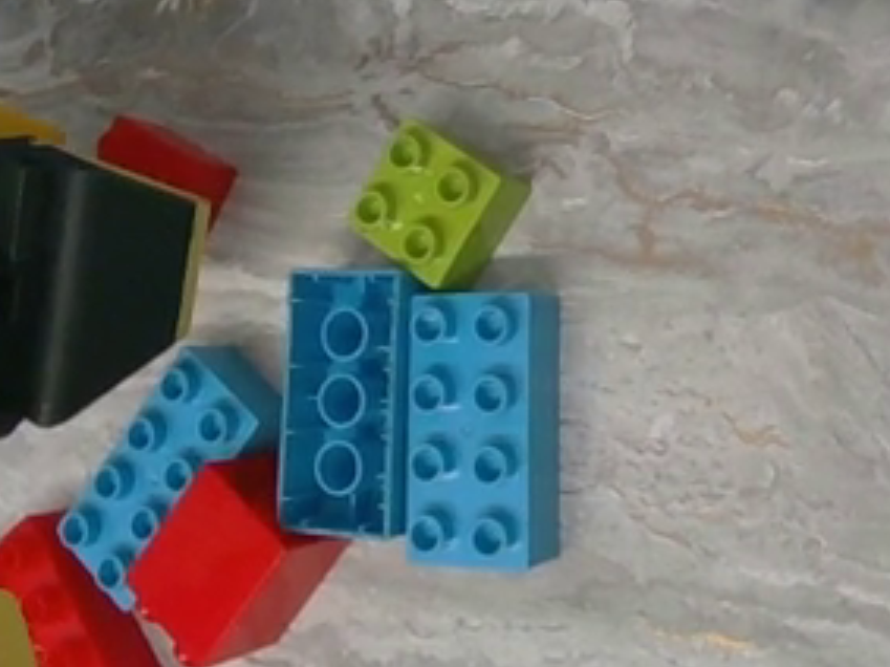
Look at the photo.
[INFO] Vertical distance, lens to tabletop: 28.4 cm
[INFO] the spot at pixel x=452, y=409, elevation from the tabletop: 1.9 cm
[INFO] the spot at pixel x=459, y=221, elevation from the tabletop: 1.9 cm
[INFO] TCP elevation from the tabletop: 19.2 cm
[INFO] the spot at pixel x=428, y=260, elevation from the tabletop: 2.3 cm
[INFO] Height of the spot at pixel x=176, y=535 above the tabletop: 3.1 cm
